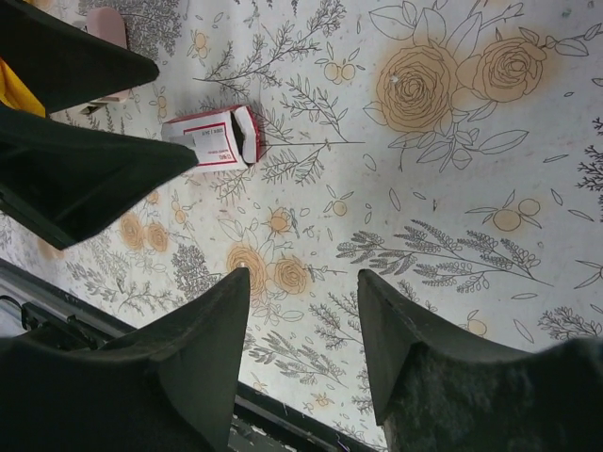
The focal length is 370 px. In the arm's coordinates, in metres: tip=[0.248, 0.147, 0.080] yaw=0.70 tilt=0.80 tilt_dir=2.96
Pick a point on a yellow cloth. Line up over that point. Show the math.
Yellow cloth: pixel (15, 99)
Where the gripper would land: (379, 230)
Offset right in the picture ≈ -0.178 m
Offset up in the picture ≈ 0.074 m
Picture right, in the arm's axes = (cos(yaw), sin(yaw)) = (cos(0.70), sin(0.70)) = (0.765, 0.644)
Picture up, in the arm's axes = (-sin(yaw), cos(yaw)) = (-0.644, 0.765)
Move = offset right × picture right + offset up × picture up = -0.178 × (0.765, 0.644) + 0.074 × (-0.644, 0.765) = (-0.184, -0.058) m
Goal = tip + move = (0.248, 0.147) + (-0.184, -0.058) = (0.064, 0.089) m
Length of the move = √((-0.184)² + (-0.058)²) = 0.193 m
Lined up before moving (within 0.02 m)? 0.193 ≥ 0.02, so no
